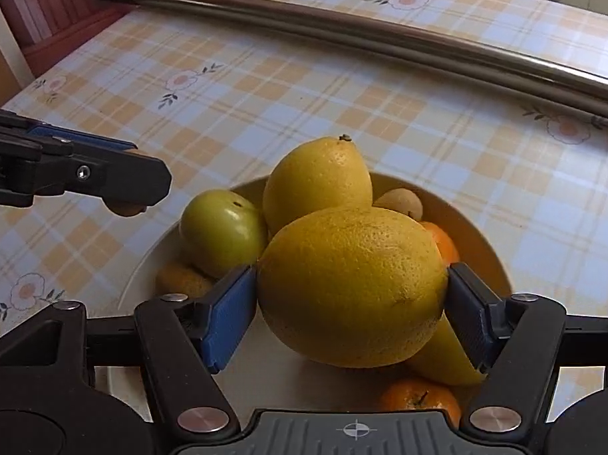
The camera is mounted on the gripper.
What's the z-distance of the large yellow fruit seen at 352,285 from the camera? No need to be exact.
120 millimetres

Length of the straight line joining the large yellow fruit seen at 352,285 and the lemon seen at 441,361? No need to be exact.
92 millimetres

Width across the large yellow fruit seen at 352,285, please. No need to be exact.
50 millimetres

For this image, determine the depth of the lemon seen at 441,361. No need to be exact.
187 millimetres

